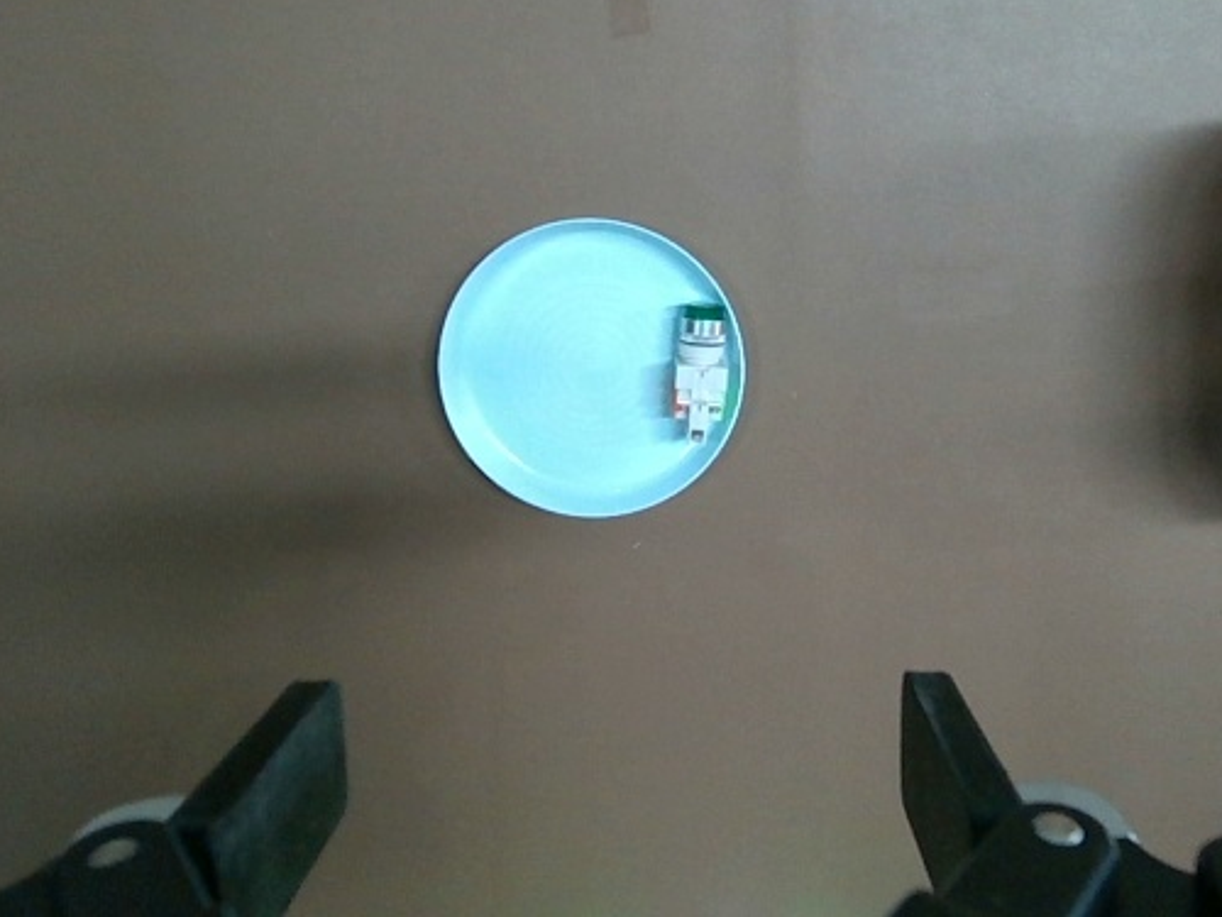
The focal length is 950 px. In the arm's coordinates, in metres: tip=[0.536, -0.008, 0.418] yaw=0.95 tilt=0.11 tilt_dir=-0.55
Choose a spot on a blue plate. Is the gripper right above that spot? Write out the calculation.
Blue plate: pixel (558, 336)
Spot straight below the gripper: (665, 309)
Gap right in the image ≈ -0.066 m
Gap up in the image ≈ -0.015 m
Image right, in the arm's axes = (cos(yaw), sin(yaw)) = (cos(0.95), sin(0.95)) = (0.582, 0.813)
Image up, in the arm's axes = (-sin(yaw), cos(yaw)) = (-0.813, 0.582)
Move = gap right × image right + gap up × image up = -0.066 × (0.582, 0.813) + (-0.015) × (-0.813, 0.582) = (-0.026, -0.062) m
Goal = tip + move = (0.536, -0.008) + (-0.026, -0.062) = (0.510, -0.070) m
Distance to move = √((-0.026)² + (-0.062)²) = 0.067 m
Lined up (within 0.02 m)? 0.067 ≥ 0.02, so no
